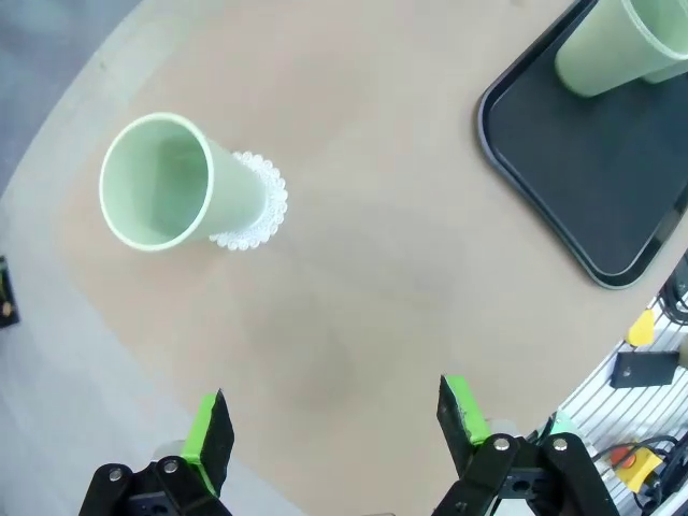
Q: What's the depth of the spot at pixel x=186, y=75 in this frame in centimetres?
A: 36.6 cm from the camera.
Q: depth of the spot at pixel x=505, y=188
In centimetres, please.
A: Somewhere near 35.7 cm.
Q: the spot at pixel x=353, y=148 or the spot at pixel x=644, y=376 nearer to camera
A: The spot at pixel x=353, y=148.
Q: Which is closer to the camera if you compare the spot at pixel x=286, y=97 and the spot at pixel x=159, y=211?
A: The spot at pixel x=159, y=211 is closer.
Q: How far back from the lens is the spot at pixel x=388, y=47 in centimetres?
A: The camera is 35.1 cm from the spot at pixel x=388, y=47.
